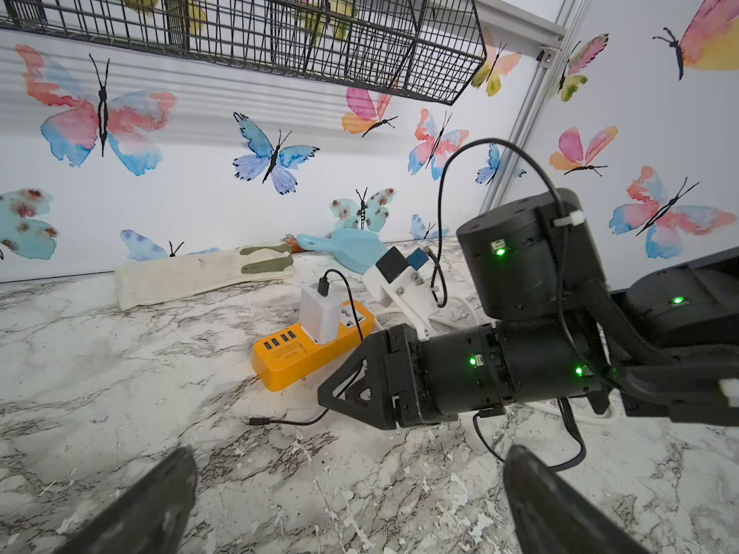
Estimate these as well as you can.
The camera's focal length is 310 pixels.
> Which lies at a shorter distance from the camera: the point at (562, 383) or the point at (185, 393)? Reply in plain English.
Closer: the point at (562, 383)
> Does the white charger at (319, 317) appear closer to the camera than the point at (176, 439) in this picture?
No.
> Looking at this photo, what's the depth of the point at (485, 189)? Reply in plain English.
About 0.800 m from the camera.
